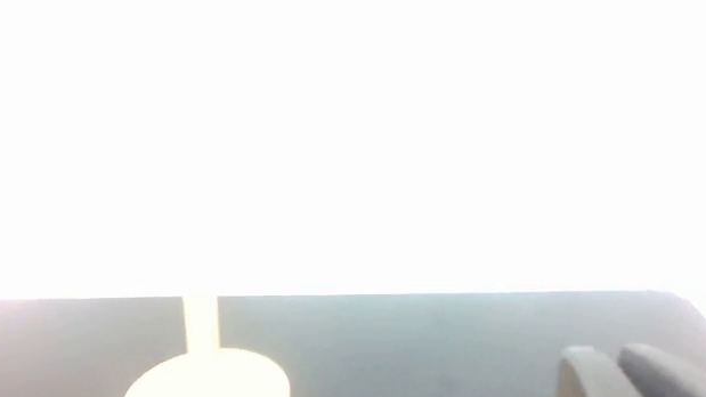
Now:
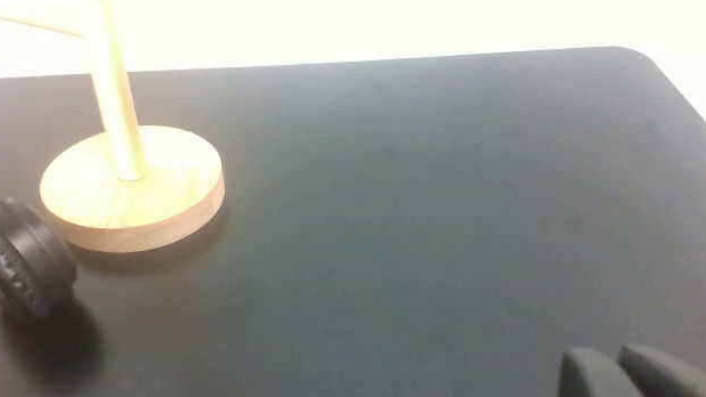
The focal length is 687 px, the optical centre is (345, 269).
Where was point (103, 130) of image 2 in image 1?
[185, 351]
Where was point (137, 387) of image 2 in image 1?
out of view
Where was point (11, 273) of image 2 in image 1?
out of view
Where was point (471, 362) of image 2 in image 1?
out of view
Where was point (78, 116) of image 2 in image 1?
[162, 337]
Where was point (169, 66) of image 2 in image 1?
[246, 291]
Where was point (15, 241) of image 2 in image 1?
out of view
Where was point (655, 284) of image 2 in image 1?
out of view
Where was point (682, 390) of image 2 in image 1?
on the gripper
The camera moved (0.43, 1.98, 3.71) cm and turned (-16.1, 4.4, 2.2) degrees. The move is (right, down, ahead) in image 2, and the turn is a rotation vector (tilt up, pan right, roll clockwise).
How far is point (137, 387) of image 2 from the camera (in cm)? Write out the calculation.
Match in image 1: out of view, so can't triangulate
Depth by eye ≈ 35.7 cm
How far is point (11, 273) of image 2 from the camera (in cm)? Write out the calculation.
Match in image 1: out of view, so can't triangulate
Depth by eye ≈ 35.9 cm
